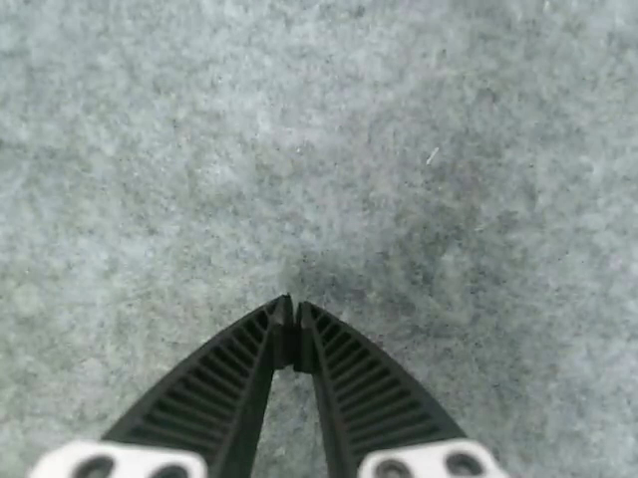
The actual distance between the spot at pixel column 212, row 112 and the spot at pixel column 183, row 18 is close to 1.4in.
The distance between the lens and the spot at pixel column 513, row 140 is 5.7in.
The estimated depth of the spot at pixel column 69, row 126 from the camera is 5.6in.
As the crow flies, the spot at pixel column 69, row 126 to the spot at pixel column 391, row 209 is 4.1in.
